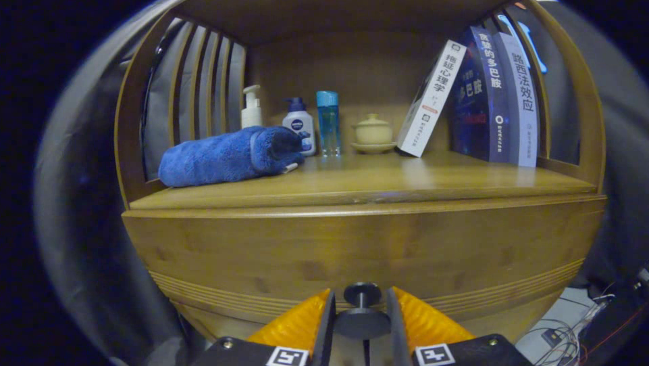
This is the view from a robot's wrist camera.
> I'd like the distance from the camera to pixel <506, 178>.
I'd say 15.4 centimeters.
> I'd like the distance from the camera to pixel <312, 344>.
I'd say 7.3 centimeters.
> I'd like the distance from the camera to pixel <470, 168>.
I'd say 20.3 centimeters.
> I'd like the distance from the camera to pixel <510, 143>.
I'd say 22.2 centimeters.
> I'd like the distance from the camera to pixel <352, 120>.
I'd say 46.5 centimeters.
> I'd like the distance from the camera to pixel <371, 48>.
I'd say 41.8 centimeters.
